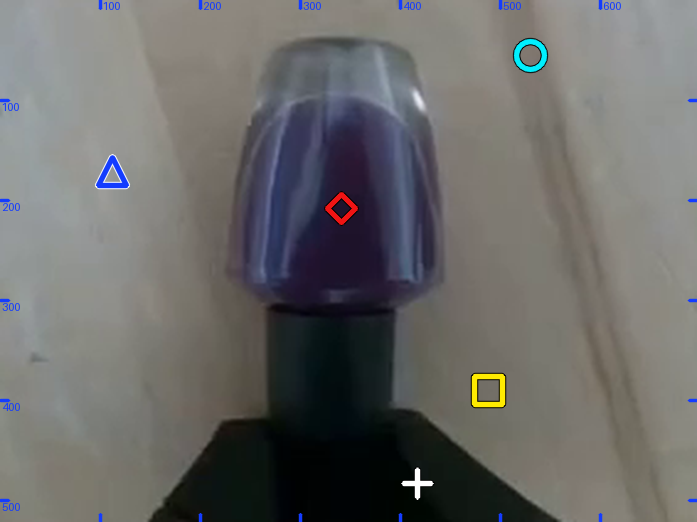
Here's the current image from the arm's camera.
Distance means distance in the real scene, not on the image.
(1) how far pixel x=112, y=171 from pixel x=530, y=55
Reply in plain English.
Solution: Roughly 6.0 centimeters.
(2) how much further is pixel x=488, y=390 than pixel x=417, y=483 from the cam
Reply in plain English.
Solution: 3.3 centimeters.
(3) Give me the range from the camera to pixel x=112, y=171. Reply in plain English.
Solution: Approximately 10.8 centimeters.
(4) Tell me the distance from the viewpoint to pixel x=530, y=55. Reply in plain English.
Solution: I'd estimate 11.5 centimeters.
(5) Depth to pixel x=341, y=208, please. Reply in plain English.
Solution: 9.7 centimeters.
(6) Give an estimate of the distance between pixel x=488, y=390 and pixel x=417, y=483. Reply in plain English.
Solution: My estimate is 3.5 centimeters.
